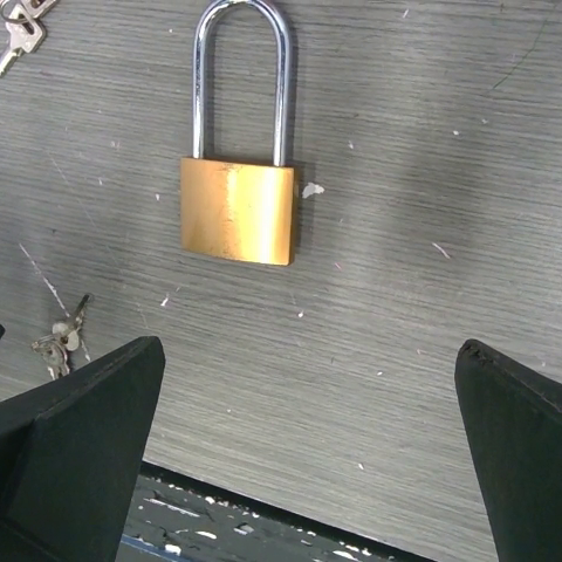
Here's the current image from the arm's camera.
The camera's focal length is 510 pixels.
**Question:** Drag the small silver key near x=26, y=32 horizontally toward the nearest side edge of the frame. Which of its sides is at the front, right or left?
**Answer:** Left

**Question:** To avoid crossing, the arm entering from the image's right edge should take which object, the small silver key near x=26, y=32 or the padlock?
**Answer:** The padlock

